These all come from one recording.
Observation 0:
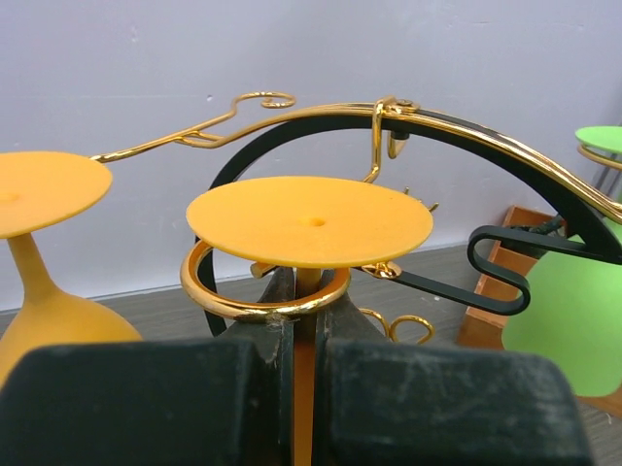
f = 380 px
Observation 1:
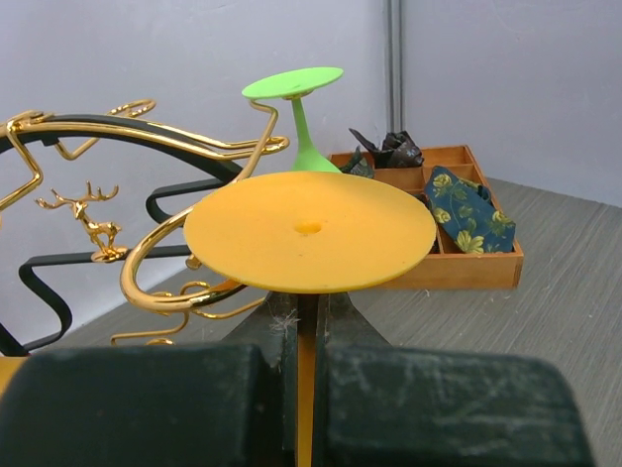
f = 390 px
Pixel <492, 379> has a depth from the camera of 1.3 inches.
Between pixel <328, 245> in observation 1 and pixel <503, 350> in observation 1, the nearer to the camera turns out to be pixel <328, 245> in observation 1.
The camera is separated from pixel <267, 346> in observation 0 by 3.0 inches.
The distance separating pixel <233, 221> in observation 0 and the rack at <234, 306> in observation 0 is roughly 1.0 inches.
